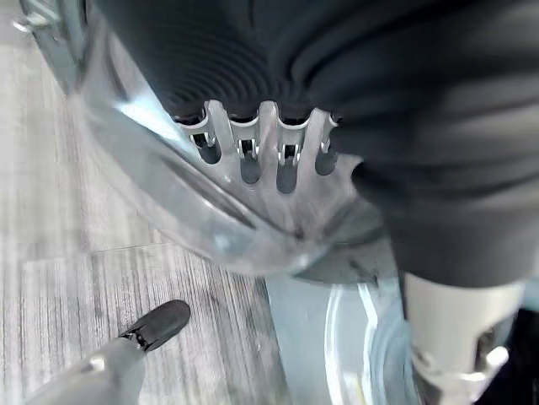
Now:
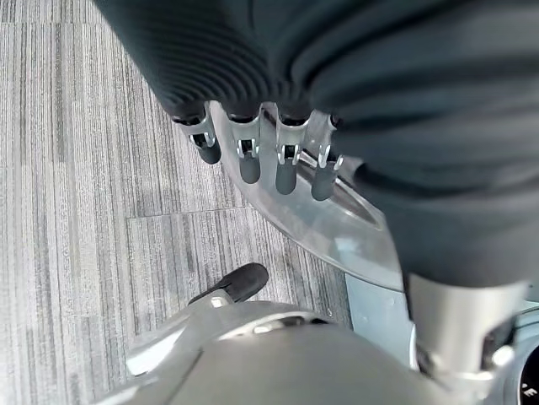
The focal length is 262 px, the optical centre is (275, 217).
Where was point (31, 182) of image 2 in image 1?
out of view
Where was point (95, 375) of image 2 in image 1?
out of view
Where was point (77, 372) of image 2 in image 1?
out of view
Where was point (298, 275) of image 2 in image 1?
[224, 309]
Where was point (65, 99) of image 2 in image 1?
out of view
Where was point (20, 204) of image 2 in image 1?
out of view
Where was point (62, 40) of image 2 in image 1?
out of view
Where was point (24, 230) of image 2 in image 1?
out of view
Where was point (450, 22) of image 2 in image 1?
on the gripper
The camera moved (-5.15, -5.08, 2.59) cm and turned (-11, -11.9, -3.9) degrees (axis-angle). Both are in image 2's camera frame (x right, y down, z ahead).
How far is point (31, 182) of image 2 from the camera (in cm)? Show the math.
In image 1: out of view, so can't triangulate
Depth by eye: about 51.2 cm
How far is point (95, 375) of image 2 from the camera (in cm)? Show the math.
In image 1: out of view, so can't triangulate
Depth by eye: about 49.4 cm
